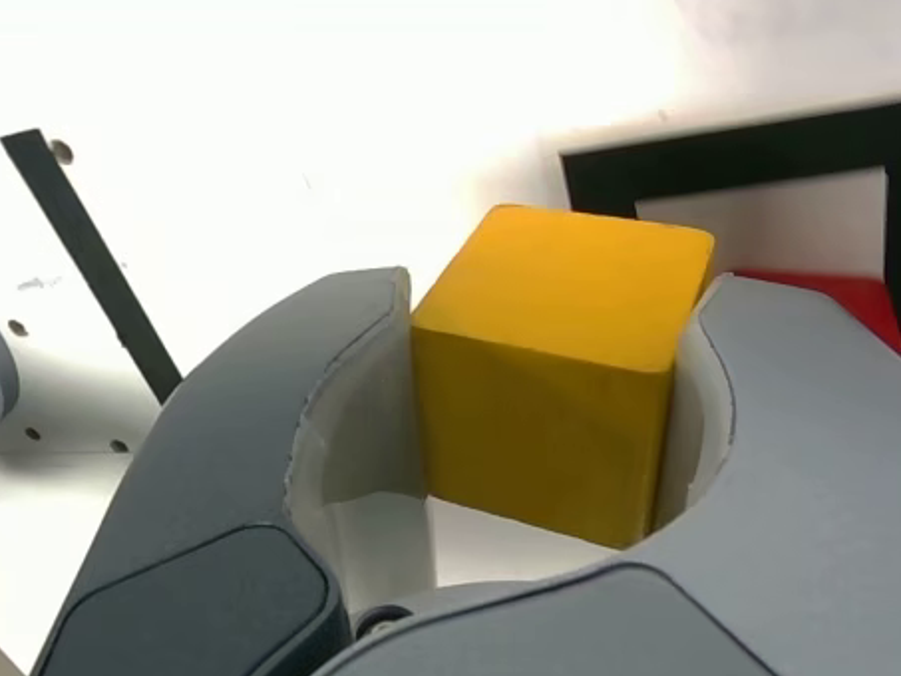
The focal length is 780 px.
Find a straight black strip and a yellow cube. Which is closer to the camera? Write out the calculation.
Straight black strip: at (28, 150), depth ~ 27.1 cm
Yellow cube: at (545, 333), depth ~ 10.6 cm
Comparison: 10.6 < 27.1
Closer to the camera: yellow cube
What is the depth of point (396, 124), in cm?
22.4
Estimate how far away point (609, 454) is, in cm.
10.6
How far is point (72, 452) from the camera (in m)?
0.38
